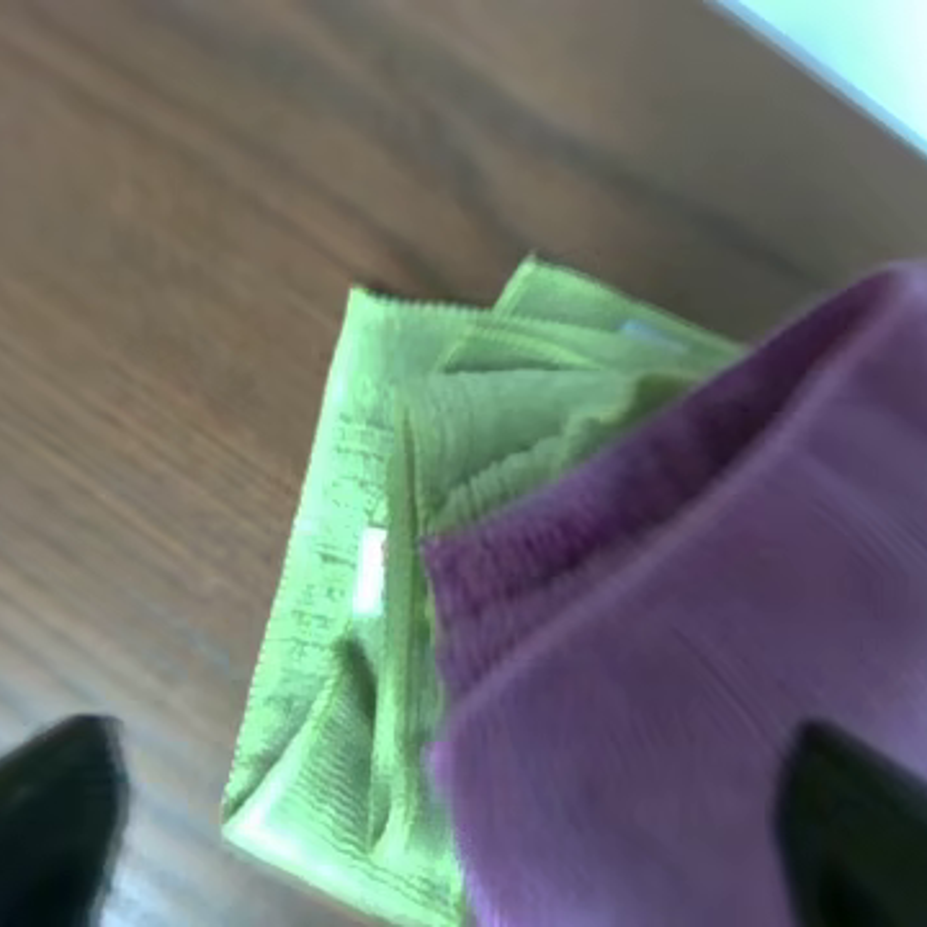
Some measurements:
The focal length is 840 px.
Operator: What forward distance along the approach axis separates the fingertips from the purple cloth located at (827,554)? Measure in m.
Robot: 0.064 m
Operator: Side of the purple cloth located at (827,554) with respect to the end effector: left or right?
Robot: right
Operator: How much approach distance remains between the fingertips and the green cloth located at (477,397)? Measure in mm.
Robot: 108 mm
